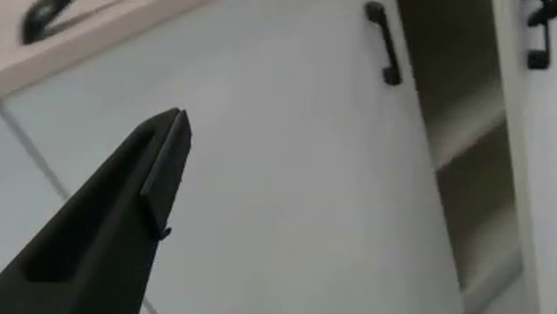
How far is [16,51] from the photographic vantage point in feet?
1.483

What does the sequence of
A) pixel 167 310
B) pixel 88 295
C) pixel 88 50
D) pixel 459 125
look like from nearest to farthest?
pixel 88 295 < pixel 88 50 < pixel 167 310 < pixel 459 125

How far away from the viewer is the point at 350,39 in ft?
1.871

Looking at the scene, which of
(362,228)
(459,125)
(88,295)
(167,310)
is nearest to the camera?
(88,295)

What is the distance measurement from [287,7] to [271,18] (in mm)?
21

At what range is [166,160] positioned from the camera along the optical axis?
11.9 centimetres

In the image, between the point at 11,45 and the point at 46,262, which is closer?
the point at 46,262

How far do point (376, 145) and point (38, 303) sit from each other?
57.3 centimetres

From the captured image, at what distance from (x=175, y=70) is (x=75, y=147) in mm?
107

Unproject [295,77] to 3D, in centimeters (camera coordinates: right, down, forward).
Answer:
(1.9, -8.3, 55.0)

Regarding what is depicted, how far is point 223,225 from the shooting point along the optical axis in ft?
1.849

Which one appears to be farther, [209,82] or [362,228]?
[362,228]

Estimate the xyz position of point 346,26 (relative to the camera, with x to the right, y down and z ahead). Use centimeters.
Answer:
(7.5, -14.1, 56.2)

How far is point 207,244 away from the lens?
22.08 inches

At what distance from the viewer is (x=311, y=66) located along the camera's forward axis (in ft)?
1.825

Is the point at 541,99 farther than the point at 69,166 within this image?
Yes

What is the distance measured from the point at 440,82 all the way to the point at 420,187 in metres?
0.261

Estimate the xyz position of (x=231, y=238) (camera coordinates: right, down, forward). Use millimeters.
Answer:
(-48, 87, 572)

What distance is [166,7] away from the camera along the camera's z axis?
45.7cm

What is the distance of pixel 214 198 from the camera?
0.548 meters

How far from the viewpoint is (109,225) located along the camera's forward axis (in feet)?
0.317

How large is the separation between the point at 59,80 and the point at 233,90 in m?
0.151

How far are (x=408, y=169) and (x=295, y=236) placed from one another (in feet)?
0.583
